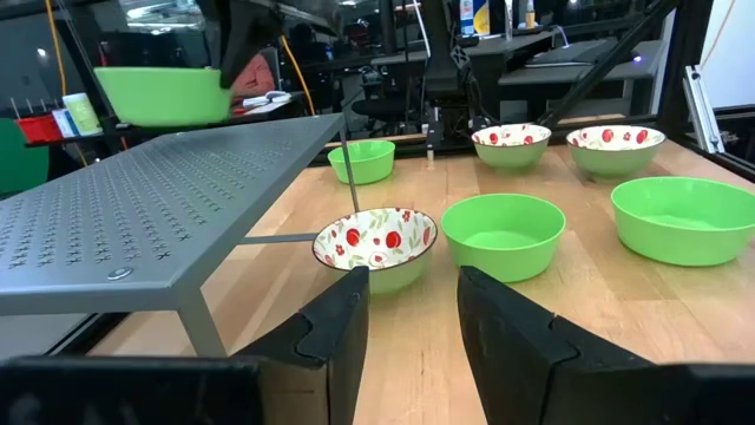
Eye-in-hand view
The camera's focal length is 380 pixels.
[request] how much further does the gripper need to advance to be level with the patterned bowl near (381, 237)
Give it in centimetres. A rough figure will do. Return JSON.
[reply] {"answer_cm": 30}
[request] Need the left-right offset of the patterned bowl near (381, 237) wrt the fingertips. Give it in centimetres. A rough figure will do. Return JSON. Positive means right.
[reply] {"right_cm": -1}
